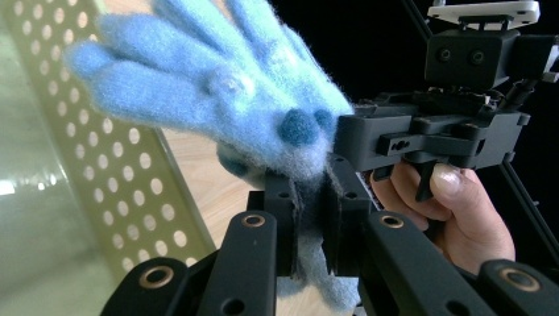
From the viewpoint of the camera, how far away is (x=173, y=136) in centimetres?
27.3

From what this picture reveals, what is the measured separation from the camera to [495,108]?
0.16 m

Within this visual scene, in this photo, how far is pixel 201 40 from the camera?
8.7cm

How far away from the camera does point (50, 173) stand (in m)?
0.18

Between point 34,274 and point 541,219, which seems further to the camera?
point 541,219

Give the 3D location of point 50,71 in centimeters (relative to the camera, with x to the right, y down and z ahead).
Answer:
(-14.4, -5.4, 17.8)

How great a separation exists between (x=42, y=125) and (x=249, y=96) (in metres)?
0.18

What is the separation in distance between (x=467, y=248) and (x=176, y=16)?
0.692ft

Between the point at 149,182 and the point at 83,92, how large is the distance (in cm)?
7.1

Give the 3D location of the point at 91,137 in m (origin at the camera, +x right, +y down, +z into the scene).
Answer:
(-0.112, -0.012, 0.168)

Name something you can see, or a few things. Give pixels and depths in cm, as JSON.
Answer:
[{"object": "fuzzy blue fabric", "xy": [218, 86], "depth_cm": 8.2}]

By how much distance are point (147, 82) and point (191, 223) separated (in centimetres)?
8.6

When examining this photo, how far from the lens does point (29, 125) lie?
0.18m

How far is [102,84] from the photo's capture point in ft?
0.24

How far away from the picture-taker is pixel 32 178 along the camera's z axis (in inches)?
6.60

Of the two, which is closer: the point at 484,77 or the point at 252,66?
the point at 252,66

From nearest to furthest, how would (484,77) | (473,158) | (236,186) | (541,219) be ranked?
(473,158)
(484,77)
(236,186)
(541,219)

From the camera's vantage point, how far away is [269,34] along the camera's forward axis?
0.09m
